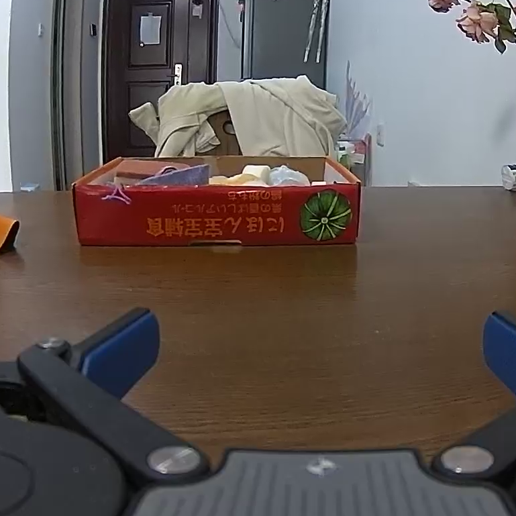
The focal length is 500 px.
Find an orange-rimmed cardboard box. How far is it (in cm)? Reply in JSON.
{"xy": [111, 213], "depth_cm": 51.0}
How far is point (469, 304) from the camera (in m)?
0.41
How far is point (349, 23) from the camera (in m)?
2.60
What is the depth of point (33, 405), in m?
0.08
